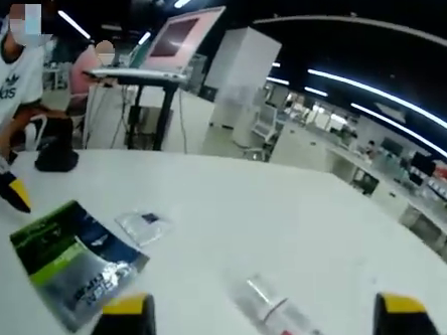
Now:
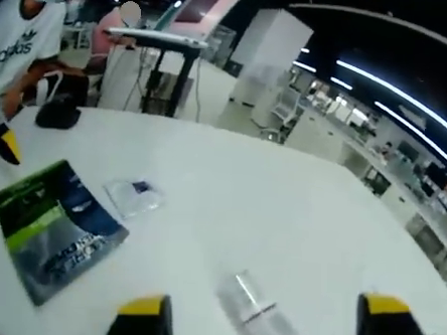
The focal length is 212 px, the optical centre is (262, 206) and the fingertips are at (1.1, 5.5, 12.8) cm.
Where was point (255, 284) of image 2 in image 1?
[267, 285]
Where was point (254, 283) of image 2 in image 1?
[265, 285]
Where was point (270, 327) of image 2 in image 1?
[286, 319]
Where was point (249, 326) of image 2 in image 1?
[267, 323]
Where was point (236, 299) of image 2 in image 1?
[252, 301]
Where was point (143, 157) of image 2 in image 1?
[145, 190]
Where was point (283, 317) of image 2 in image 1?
[295, 308]
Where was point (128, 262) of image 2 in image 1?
[151, 282]
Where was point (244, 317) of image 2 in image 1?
[261, 315]
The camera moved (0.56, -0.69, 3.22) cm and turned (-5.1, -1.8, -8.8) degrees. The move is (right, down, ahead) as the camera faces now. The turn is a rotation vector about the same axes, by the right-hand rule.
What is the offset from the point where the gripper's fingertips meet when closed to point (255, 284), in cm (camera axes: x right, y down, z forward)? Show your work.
Same point in image 1: (267, 285)
Lens distortion: small
Corrected for the turn = (267, 285) rotated by (5.1, 1.8, 8.8) degrees = (263, 265)
Parallax in y = 265 - 284 = -19 px
Pixels from centre = 265 - 206 = 59 px
Depth = (focal length × move down - pixels from centre × move ahead) / parallax = (212 × (-0.69) - 59 × 3.22) / (-19) = (-146.28 - 189.98) / (-19) = -336.26 / (-19) = 17.7 cm
Right of the camera ≈ -0.6 cm
Down from the camera ≈ 6.9 cm
Offset = (right, down, depth) - fingertips = (-0.6, 6.9, 17.7) - (1.1, 5.5, 12.8) = (-1.7, 1.4, 4.9) cm
Would the fingertips close on that exact spot? no
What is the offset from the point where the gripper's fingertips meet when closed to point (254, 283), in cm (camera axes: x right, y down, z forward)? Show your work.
Same point in image 1: (265, 285)
Lens distortion: small
Corrected for the turn = (265, 285) rotated by (5.1, 1.8, 8.8) degrees = (261, 264)
Parallax in y = 264 - 283 = -19 px
Pixels from centre = 264 - 206 = 58 px
Depth = (focal length × move down - pixels from centre × move ahead) / parallax = (212 × (-0.69) - 58 × 3.22) / (-19) = (-146.28 - 186.76) / (-19) = -333.04 / (-19) = 17.5 cm
Right of the camera ≈ -0.7 cm
Down from the camera ≈ 6.7 cm
Offset = (right, down, depth) - fingertips = (-0.7, 6.7, 17.5) - (1.1, 5.5, 12.8) = (-1.8, 1.2, 4.7) cm
Would the fingertips close on that exact spot? no
